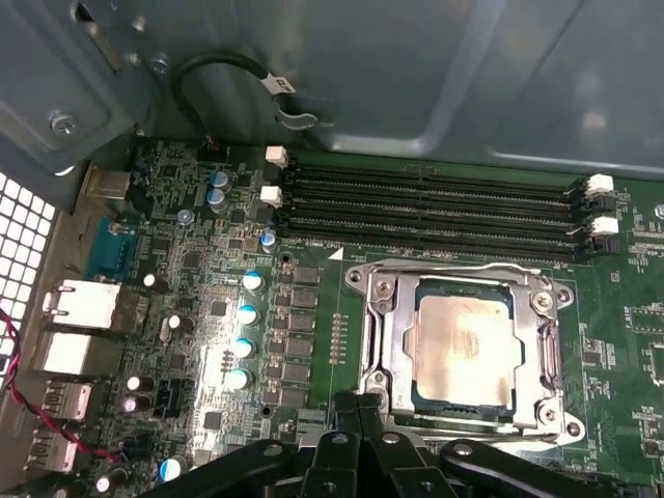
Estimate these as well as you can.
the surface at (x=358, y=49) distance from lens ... 148 millimeters
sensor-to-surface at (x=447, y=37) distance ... 138 millimeters
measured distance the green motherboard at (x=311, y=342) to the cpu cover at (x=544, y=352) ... 98 millimeters
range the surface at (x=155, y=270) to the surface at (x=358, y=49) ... 127 millimeters
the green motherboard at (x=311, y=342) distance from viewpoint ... 176 millimeters
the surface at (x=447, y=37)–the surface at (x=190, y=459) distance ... 184 millimeters
